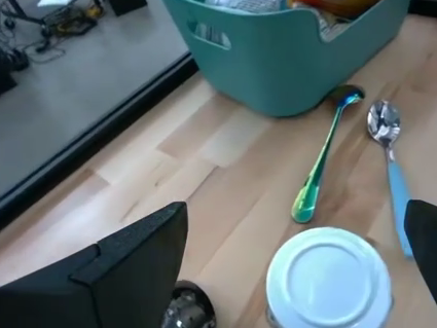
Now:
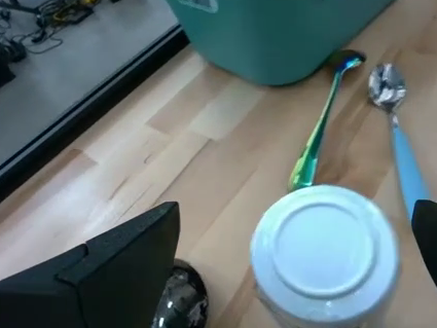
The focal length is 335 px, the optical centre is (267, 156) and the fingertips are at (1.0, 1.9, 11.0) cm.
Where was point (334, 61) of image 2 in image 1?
[336, 95]
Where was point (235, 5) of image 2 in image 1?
[247, 46]
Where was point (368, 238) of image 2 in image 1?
[367, 275]
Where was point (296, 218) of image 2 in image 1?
[305, 256]
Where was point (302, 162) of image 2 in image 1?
[305, 191]
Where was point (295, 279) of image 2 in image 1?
[306, 310]
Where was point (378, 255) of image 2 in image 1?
[376, 290]
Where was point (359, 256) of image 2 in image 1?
[359, 291]
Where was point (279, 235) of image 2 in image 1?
[290, 271]
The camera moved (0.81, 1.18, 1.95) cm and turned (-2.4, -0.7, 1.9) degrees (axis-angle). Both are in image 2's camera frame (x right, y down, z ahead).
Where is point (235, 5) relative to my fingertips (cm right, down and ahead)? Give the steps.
In image 1: (247, 46)
Lens distortion: small
Corrected for the turn = (247, 46) rotated by (2.4, 0.7, -1.9) degrees = (247, 31)
Shift in y = 31 - 5 = 26 px
Pixels from centre = 31 - 156 = -125 px
Depth = (focal length · move down - pixels from centre · move ahead) / shift = (335 · 1.18 - (-125) · 1.95) / 26 = (395.3 - (-243.75)) / 26 = 639.05 / 26 = 24.6 cm
Right of the camera = (x - centre x) · depth / focal length = (235 - 267) · 24.6 / 335 = -2.3 cm
Down from the camera = (y - centre y) · depth / focal length = (5 - 156) · 24.6 / 335 = -11.1 cm
From the fingertips = (right, down, depth) - fingertips = (-2.3, -11.1, 24.6) - (1.0, 1.9, 11.0) = (-3.3, -13.0, 13.6) cm
Between the fingers? no
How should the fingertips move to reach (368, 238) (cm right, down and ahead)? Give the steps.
In image 1: (367, 275)
Lens distortion: small, but there's too little parallax to triangulate reliably
Depth ≈ 10.1 cm
Right of the camera = (x - centre x) · depth / focal length = (368 - 267) · 10.1 / 335 = 3.0 cm
Down from the camera = (y - centre y) · depth / focal length = (238 - 156) · 10.1 / 335 = 2.5 cm
From the fingertips = (right, down, depth) - fingertips = (3.0, 2.5, 10.1) - (1.0, 1.9, 11.0) = (2.0, 0.6, -0.9) cm
Between the fingers? maybe
